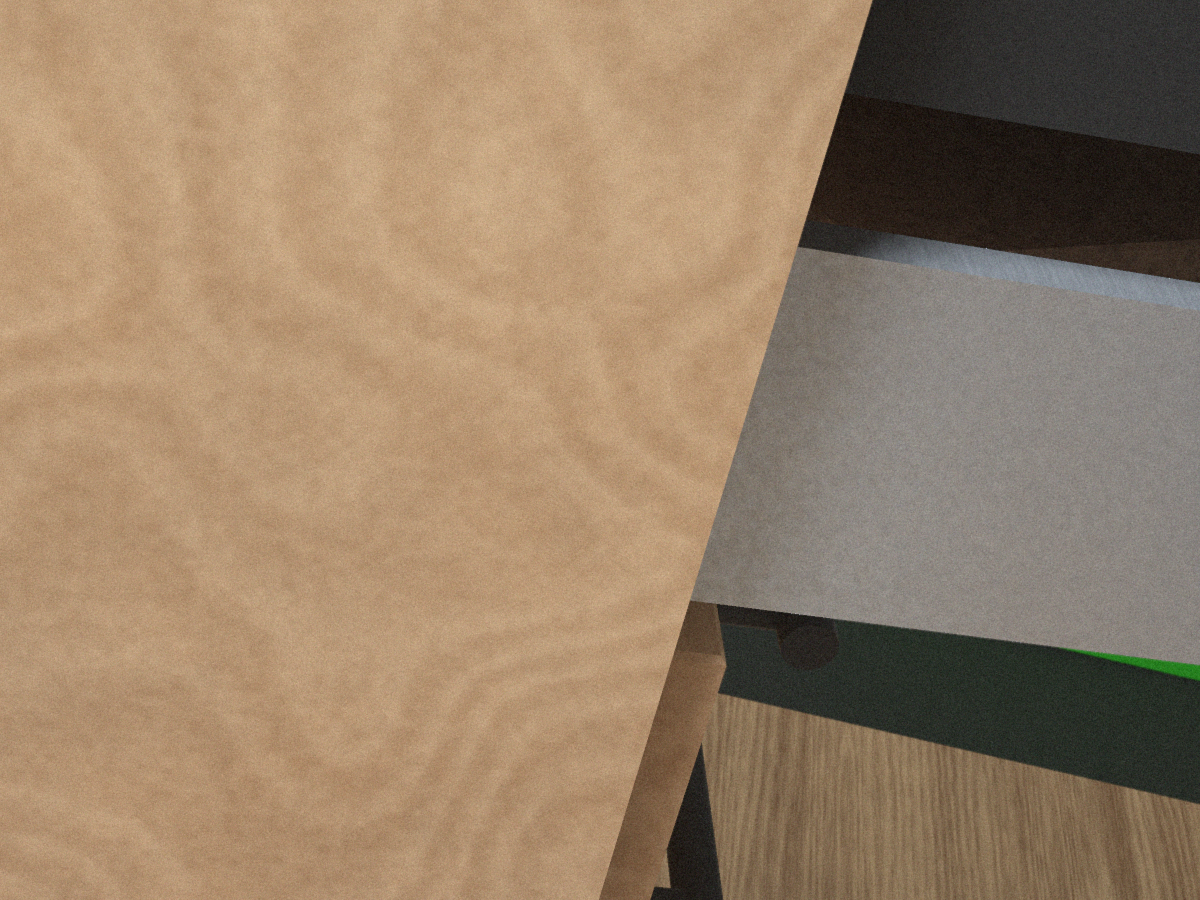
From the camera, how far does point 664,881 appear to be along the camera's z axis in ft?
1.97

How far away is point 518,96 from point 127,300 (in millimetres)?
55

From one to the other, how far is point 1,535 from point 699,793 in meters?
0.21

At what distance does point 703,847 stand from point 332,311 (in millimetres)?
214

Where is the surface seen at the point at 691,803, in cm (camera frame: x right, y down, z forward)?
(2.0, 7.8, 43.5)

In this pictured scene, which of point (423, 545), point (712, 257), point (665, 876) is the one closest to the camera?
point (712, 257)

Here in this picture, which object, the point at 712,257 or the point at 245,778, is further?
the point at 245,778

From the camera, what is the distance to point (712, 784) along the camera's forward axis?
638 mm

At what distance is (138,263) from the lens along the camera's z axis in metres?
0.24

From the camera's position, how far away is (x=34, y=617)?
0.891ft

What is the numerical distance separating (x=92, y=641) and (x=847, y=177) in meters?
0.13

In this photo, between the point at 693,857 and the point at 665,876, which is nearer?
the point at 693,857

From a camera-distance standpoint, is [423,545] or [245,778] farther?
[245,778]

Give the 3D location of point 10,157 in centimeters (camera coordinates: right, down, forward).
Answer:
(-6.9, -3.4, 23.1)

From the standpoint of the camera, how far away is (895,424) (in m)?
0.28

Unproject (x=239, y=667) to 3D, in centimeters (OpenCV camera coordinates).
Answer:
(-5.1, 3.1, 27.9)

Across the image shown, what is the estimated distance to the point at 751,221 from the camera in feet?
0.79

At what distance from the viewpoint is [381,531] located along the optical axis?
0.27m

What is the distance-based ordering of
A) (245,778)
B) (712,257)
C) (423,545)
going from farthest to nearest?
(245,778) → (423,545) → (712,257)

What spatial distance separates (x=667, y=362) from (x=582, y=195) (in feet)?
0.09

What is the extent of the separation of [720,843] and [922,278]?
1.259 feet

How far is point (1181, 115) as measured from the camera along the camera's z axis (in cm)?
25.0

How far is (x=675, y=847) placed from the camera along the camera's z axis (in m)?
0.43
